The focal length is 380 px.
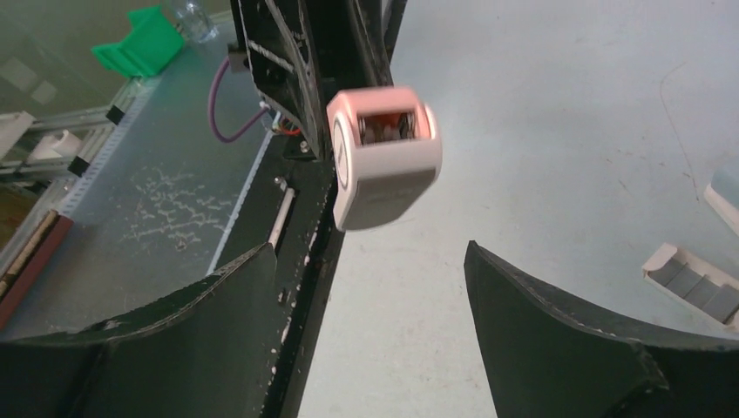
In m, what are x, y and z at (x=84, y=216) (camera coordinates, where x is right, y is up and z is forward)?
(-0.450, -0.011, 0.582)

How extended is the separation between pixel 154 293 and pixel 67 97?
1.523 m

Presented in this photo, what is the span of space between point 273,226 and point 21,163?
24.68 inches

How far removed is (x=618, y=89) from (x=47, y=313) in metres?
0.737

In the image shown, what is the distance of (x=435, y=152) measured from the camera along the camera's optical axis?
10.2 centimetres

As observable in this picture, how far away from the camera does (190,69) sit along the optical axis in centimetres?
72.9

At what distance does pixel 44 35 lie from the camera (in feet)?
4.194

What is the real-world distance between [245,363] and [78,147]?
0.816 meters

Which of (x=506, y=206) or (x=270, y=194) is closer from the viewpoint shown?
(x=506, y=206)

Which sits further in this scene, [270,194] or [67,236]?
[67,236]

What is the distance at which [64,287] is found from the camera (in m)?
0.506

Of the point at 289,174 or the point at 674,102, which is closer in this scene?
the point at 674,102

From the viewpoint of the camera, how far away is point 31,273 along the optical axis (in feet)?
1.737

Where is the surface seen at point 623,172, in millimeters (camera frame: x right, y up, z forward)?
(225, 33, 335)

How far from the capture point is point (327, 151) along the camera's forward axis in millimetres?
139

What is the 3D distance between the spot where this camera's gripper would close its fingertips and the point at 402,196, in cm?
4.4

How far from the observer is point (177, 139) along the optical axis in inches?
23.98

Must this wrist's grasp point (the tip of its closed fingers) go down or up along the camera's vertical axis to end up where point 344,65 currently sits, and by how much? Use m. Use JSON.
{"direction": "up", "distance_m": 0.075}

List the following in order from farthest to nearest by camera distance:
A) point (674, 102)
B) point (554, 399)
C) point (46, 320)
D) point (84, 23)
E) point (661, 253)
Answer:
point (84, 23) → point (46, 320) → point (674, 102) → point (661, 253) → point (554, 399)

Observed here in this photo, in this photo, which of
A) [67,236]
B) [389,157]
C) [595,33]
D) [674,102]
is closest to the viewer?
[389,157]

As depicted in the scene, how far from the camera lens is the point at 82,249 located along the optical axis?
1.767 feet

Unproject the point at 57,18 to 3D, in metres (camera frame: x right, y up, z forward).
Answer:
(-1.039, 0.629, 1.229)

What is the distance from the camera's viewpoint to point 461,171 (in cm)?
39.4

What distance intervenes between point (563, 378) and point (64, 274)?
0.651 metres

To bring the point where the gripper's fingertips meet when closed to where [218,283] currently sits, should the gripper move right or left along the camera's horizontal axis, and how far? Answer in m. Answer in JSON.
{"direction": "left", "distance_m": 0.039}

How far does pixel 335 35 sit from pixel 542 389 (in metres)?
0.139

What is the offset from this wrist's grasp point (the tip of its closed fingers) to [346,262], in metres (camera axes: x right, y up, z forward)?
(-0.025, -0.037, 0.234)
